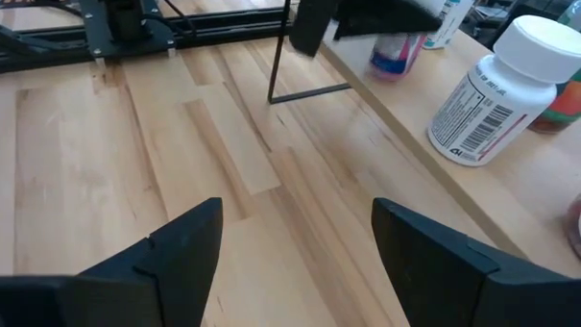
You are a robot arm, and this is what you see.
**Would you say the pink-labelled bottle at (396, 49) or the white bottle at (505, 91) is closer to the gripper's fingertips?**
white bottle

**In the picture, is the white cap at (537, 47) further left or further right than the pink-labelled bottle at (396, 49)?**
right

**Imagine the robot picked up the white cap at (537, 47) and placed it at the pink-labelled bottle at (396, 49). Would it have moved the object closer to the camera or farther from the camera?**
farther

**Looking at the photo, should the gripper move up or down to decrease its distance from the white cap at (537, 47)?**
up

